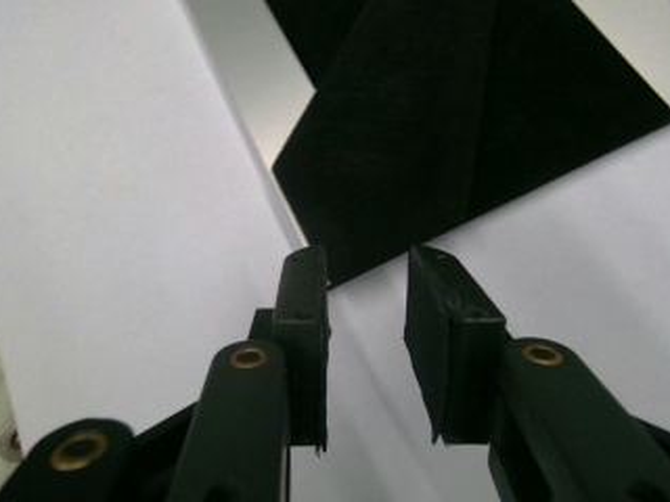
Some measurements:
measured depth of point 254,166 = 16.4 cm.
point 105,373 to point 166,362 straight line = 2.1 cm.
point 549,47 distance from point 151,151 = 15.2 cm.
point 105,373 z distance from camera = 14.6 cm.
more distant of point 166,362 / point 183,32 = Point 183,32.
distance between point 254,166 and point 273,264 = 3.8 cm.
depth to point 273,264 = 15.2 cm.
